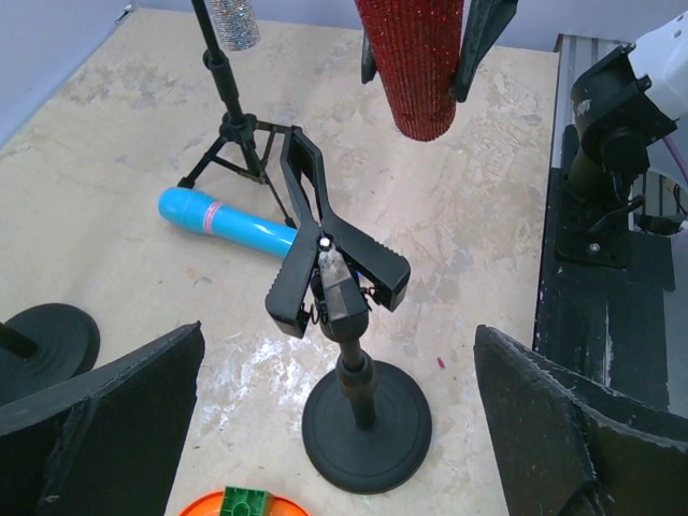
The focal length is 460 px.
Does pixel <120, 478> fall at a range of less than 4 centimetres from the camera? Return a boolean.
false
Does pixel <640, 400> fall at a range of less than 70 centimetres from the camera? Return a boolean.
true
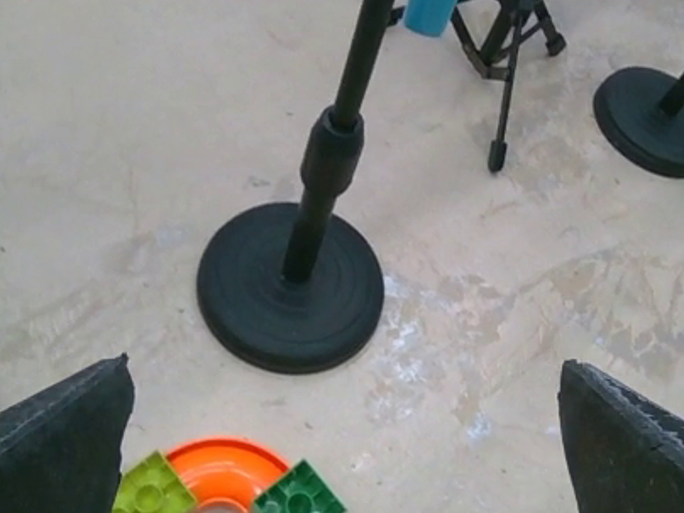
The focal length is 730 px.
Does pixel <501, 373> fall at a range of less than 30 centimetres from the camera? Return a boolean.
false
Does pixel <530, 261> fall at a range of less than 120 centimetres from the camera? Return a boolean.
true
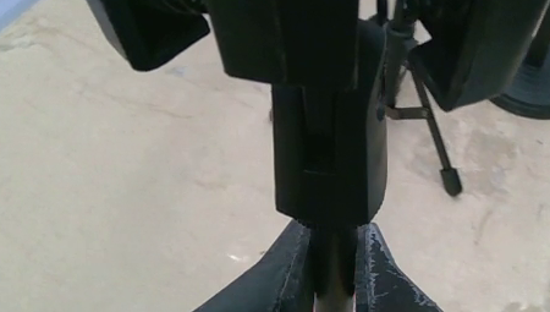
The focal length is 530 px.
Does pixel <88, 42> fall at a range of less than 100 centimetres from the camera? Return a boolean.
true
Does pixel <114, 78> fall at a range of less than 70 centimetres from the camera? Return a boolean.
true
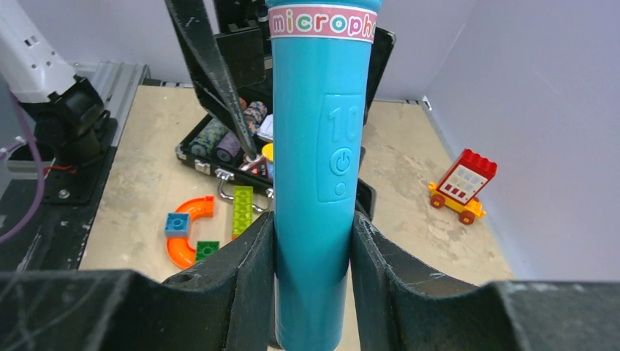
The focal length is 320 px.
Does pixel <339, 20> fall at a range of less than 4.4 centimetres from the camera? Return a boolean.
false
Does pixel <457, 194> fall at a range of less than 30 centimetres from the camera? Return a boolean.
false
